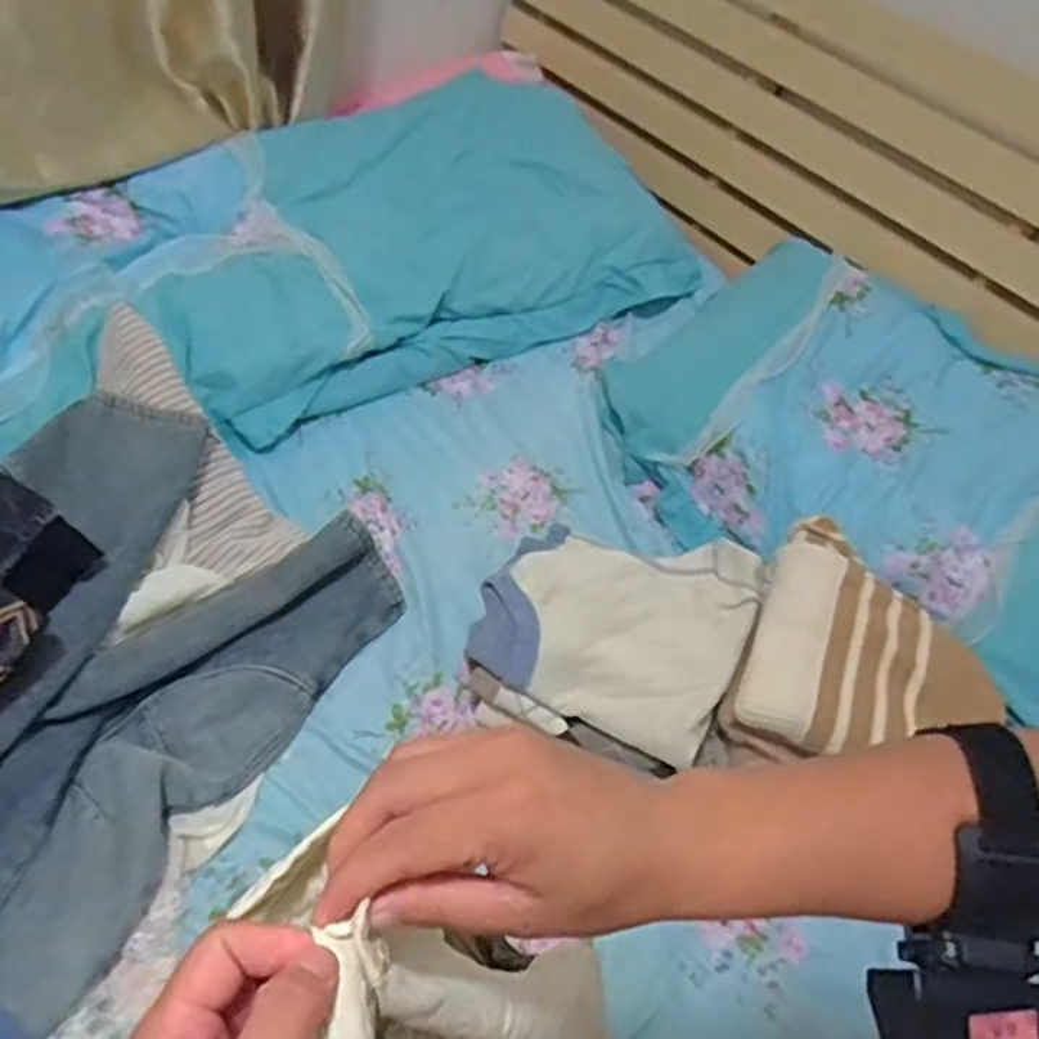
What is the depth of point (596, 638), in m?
0.90
